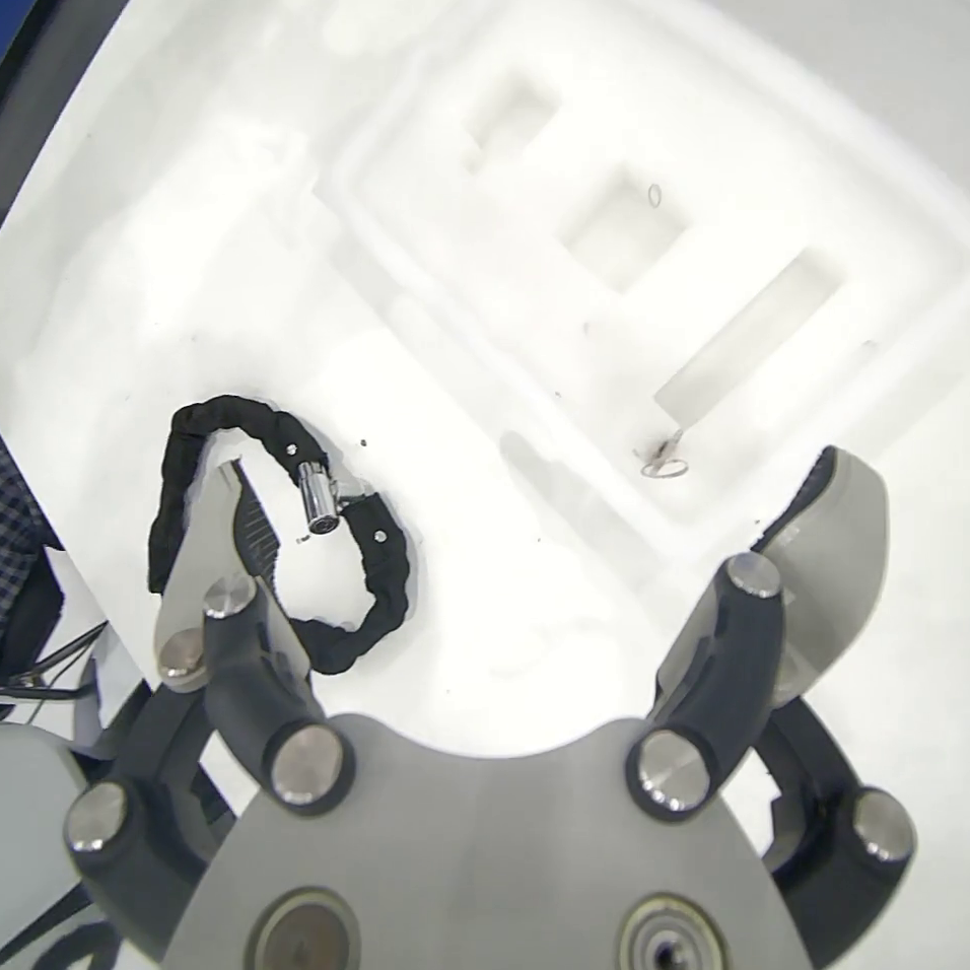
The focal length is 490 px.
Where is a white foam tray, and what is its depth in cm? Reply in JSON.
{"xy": [634, 206], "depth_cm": 24.2}
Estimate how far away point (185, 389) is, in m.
0.37
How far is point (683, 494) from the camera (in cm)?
22.7
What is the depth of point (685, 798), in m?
0.05
